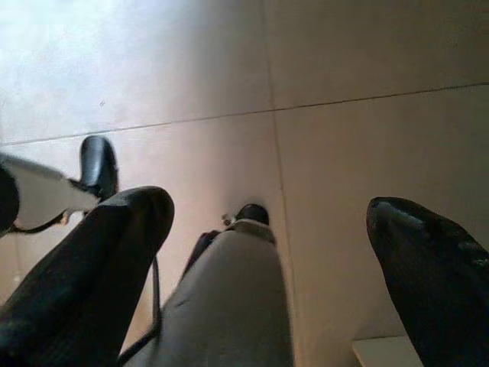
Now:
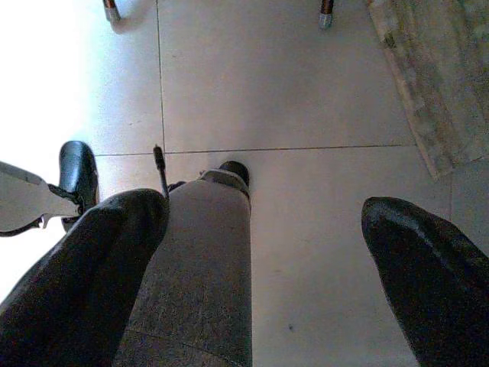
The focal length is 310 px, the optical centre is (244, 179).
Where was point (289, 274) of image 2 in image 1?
hidden
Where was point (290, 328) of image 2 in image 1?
hidden
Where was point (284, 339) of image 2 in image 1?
hidden
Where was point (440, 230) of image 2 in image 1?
on the gripper
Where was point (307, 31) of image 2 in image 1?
out of view
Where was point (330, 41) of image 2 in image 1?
out of view
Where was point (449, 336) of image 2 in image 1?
on the gripper
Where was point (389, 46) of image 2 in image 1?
out of view
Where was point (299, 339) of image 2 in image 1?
hidden
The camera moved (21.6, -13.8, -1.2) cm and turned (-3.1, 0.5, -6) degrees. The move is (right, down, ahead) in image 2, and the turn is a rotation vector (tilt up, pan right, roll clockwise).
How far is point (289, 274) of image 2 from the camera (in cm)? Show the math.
Same point in image 1: hidden, so can't triangulate
Depth by eye ≈ 61.0 cm
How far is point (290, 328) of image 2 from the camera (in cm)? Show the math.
Same point in image 1: hidden, so can't triangulate
Depth by eye ≈ 62.3 cm
